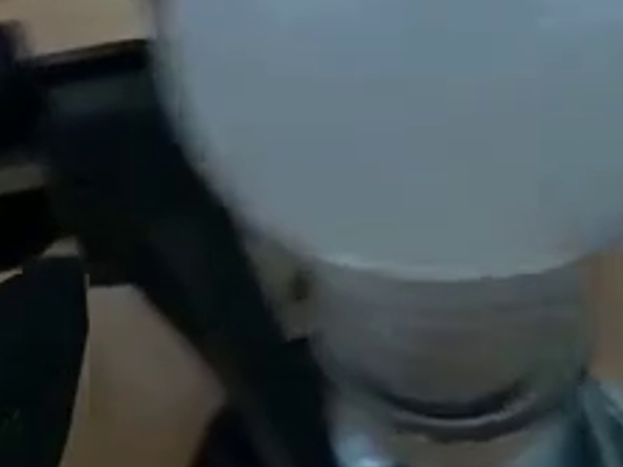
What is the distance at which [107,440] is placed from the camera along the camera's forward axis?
216mm

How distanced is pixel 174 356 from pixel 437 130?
0.511ft

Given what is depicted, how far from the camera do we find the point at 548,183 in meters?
0.089

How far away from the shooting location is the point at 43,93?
0.171 m

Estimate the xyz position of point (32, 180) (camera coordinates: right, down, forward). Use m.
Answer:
(-0.057, -0.011, 0.182)

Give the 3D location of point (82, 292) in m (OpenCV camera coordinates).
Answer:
(-0.027, 0.007, 0.105)

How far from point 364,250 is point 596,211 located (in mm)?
23

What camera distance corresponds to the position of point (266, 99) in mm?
90

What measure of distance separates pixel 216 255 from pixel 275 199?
0.072 metres

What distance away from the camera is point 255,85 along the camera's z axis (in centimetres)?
9.0

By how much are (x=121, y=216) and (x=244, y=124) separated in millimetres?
81

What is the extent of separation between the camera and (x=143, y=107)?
168mm

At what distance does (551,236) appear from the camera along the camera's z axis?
3.57 inches

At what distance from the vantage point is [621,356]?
0.745 ft

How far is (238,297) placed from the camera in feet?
0.534

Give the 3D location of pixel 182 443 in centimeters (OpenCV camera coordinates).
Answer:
(-3.0, 4.8, 21.5)

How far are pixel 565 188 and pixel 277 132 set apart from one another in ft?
0.094
